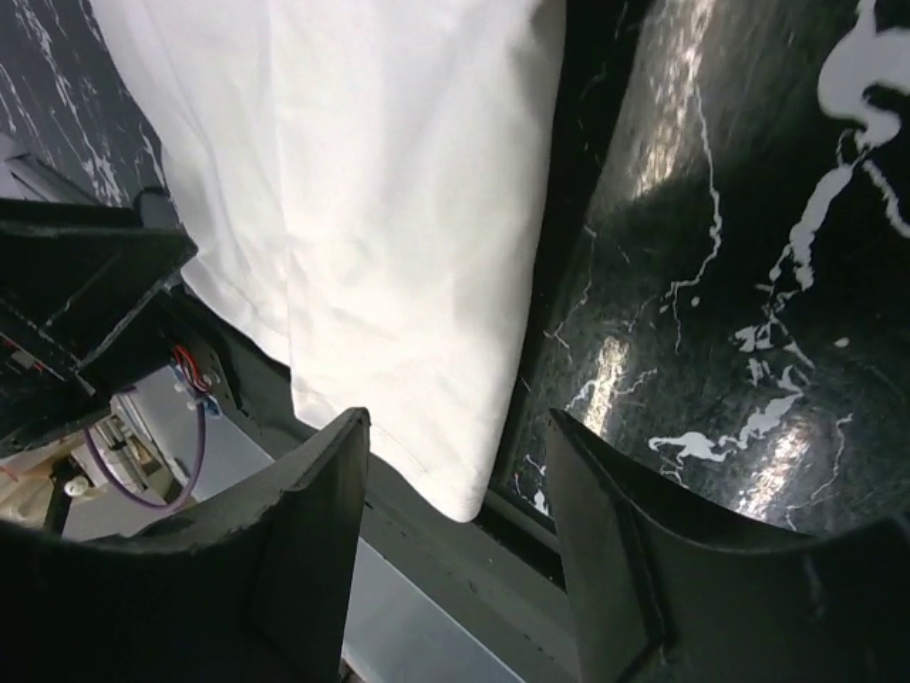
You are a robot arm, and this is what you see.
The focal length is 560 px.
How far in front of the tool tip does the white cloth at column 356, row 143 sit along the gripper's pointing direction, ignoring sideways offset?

Roughly 7.6 centimetres ahead of the tips.

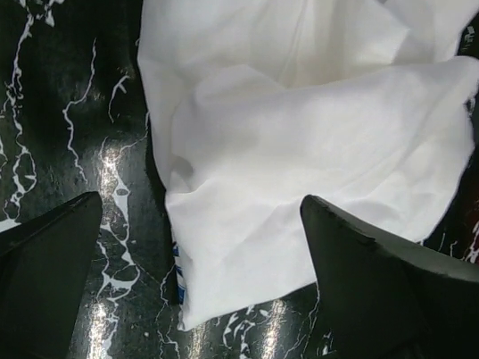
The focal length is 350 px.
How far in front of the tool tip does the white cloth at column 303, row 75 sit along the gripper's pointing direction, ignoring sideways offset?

Roughly 11.6 centimetres ahead of the tips.

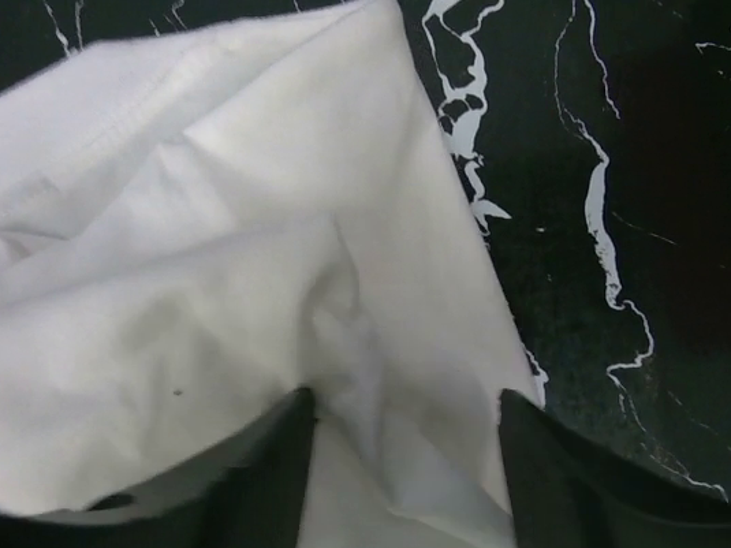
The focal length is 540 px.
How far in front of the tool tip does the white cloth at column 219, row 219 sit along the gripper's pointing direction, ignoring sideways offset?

Roughly 4.0 centimetres ahead of the tips.

